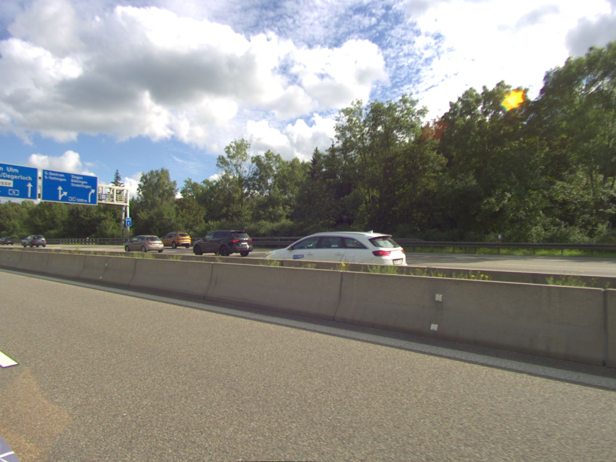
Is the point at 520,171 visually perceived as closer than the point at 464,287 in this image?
No

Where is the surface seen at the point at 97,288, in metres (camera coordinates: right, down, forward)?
(-5.96, 1.59, 10.49)

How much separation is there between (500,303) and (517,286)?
0.30 meters

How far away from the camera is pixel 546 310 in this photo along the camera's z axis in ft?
16.2

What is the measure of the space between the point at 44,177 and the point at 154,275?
5030 cm

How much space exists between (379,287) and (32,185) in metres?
56.0

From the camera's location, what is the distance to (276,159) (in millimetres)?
49265

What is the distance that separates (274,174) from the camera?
5027cm

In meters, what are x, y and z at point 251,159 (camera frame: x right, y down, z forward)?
(-7.37, -9.05, 49.47)

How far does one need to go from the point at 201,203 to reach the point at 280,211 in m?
33.0

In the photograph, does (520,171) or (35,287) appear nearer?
(35,287)

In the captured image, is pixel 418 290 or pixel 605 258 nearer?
pixel 418 290

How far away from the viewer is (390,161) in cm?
3732

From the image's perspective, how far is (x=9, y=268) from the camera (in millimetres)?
17266

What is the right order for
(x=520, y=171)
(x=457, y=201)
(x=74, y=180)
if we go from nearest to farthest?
(x=520, y=171), (x=457, y=201), (x=74, y=180)

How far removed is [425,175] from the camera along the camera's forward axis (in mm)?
39978

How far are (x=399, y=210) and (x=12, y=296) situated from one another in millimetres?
32384

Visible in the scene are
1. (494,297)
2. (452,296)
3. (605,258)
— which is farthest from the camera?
(605,258)

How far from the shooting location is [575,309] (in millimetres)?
4732

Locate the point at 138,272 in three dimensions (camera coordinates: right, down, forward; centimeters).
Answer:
(-485, 113, 1062)

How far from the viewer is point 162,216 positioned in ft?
189

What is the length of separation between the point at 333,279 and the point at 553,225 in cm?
2864

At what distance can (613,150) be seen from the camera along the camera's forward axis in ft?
86.5
